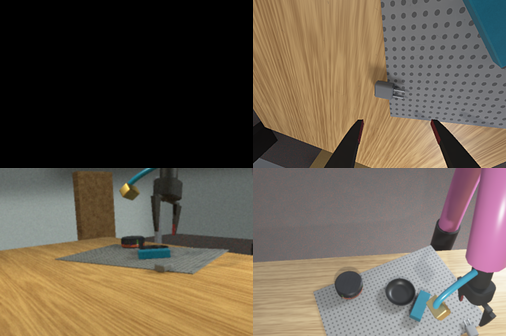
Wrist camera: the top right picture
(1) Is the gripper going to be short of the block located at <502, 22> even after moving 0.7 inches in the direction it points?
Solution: yes
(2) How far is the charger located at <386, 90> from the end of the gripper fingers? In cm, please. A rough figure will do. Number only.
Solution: 7
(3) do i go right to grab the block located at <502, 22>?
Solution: yes
